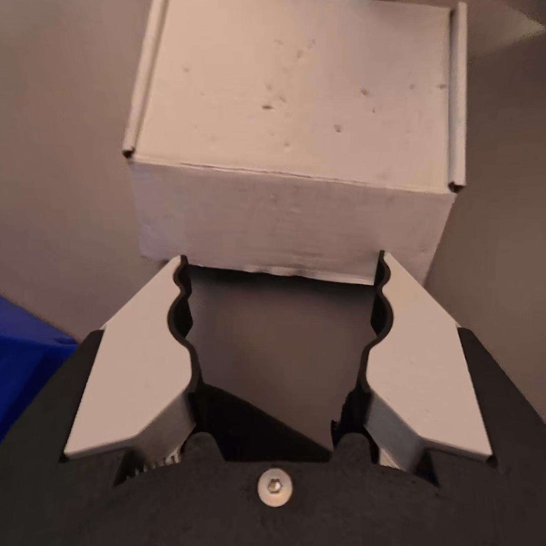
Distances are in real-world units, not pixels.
How far would I have to move to get from the spot at (60, 95) to the spot at (493, 432) in a straight line? Use a full sentence. Answer: The spot at (493, 432) lies at a distance from the spot at (60, 95) of about 284mm.
Looking at this photo, what's the depth of the spot at (102, 257)? Use a full sentence. Answer: The spot at (102, 257) lies at roughly 184mm from the camera.
Find the distance between the spot at (273, 176) and the camera. Use a full sentence. Answer: From the lens, the spot at (273, 176) is about 134mm away.
Taking the spot at (493, 432) as the closer one, how much farther is the spot at (435, 16)? Use a full sentence. Answer: The spot at (435, 16) is more remote from the camera than the spot at (493, 432) by 89mm.
How far back from the lens is the spot at (105, 230)? Use a full sentence. Answer: The camera is separated from the spot at (105, 230) by 187mm.
Camera-to-spot at (60, 95) range? Use a full sentence. Answer: From the viewpoint of this photo, the spot at (60, 95) is 209mm away.
What distance separates the spot at (78, 416) from the camera? Use a full sentence. Answer: Along the camera's viewing axis, the spot at (78, 416) is 66mm out.
